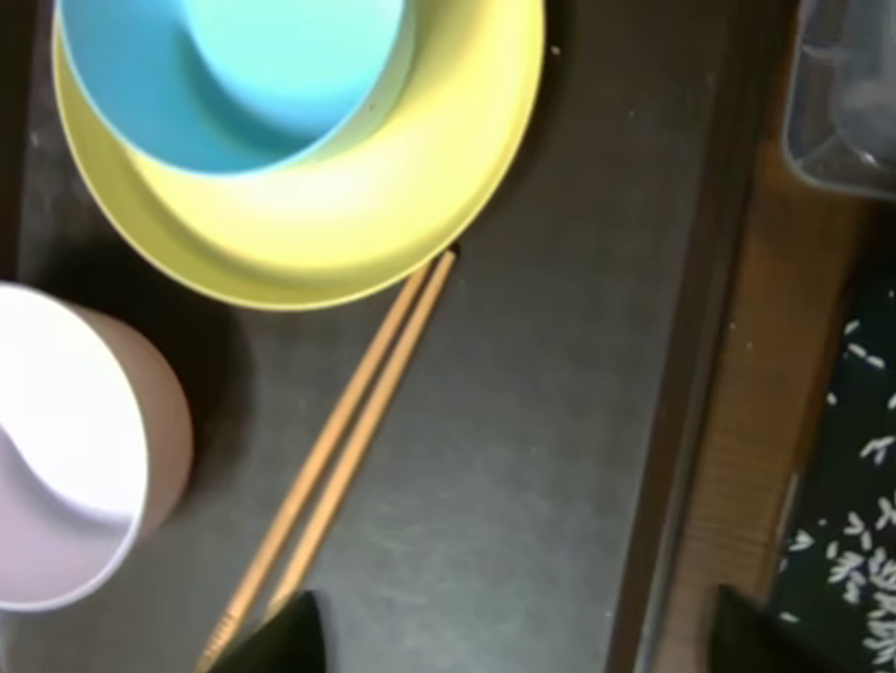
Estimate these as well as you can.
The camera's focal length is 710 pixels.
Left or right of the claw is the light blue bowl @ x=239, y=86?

Left.

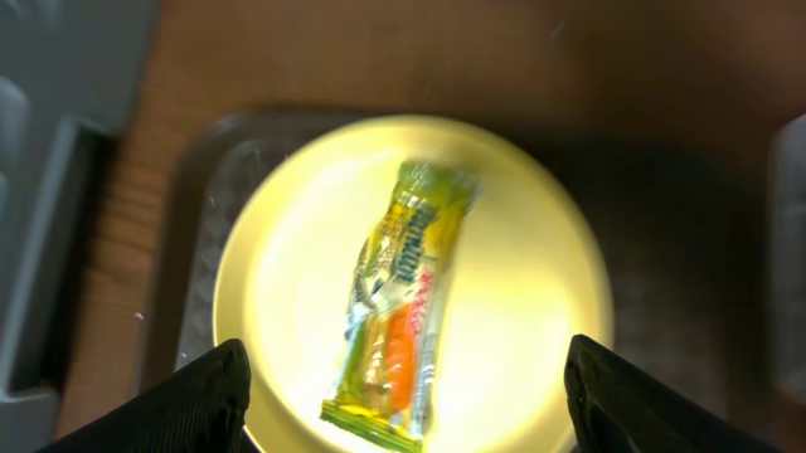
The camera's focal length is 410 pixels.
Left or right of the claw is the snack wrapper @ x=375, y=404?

Left.

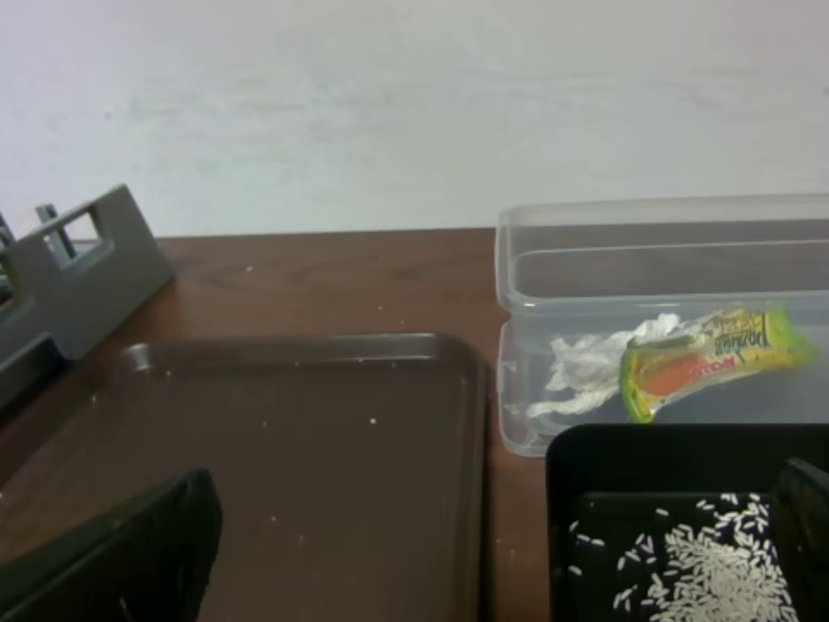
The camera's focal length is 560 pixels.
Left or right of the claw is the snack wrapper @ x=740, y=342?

Right.

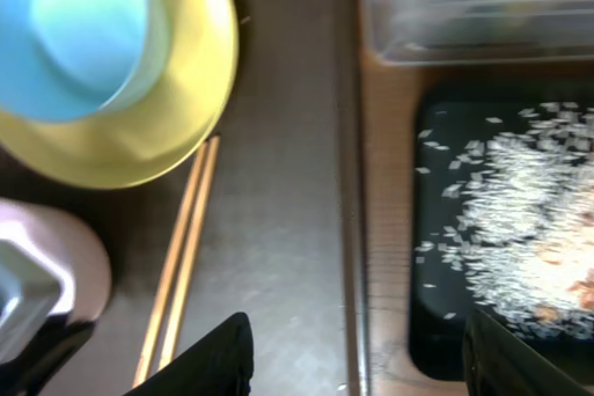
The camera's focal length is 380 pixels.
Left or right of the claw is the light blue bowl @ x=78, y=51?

Left.

